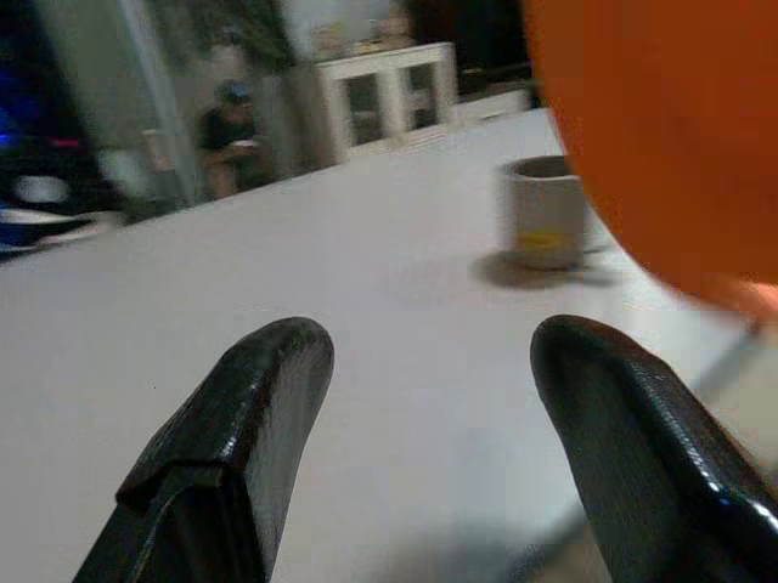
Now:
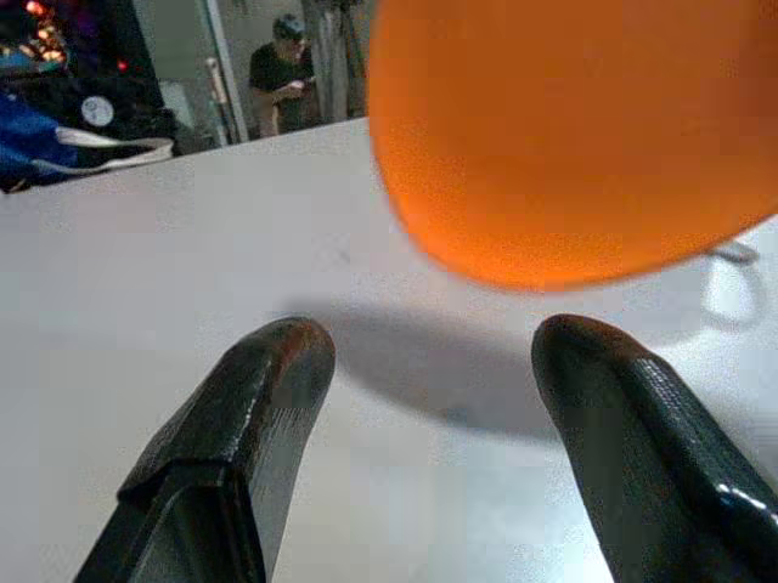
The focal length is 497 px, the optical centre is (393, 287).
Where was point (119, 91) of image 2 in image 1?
[59, 168]
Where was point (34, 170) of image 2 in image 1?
out of view
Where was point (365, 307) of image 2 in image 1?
hidden
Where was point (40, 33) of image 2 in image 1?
out of view
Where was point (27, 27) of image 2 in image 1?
out of view
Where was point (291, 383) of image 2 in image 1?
on the gripper
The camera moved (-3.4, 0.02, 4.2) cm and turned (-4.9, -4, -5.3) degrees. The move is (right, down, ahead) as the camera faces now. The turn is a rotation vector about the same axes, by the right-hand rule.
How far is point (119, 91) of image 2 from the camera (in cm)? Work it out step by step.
Match in image 1: (59, 168)
Lens distortion: small
With the camera's turn undone = (59, 168) rotated by (4.9, 4, 5.3) degrees = (113, 100)
Parallax in y = 100 - 91 = 9 px, too small to triangulate
Depth ≈ 95.3 cm
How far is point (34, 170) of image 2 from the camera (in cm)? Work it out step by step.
Match in image 1: out of view, so can't triangulate
Depth ≈ 77.0 cm
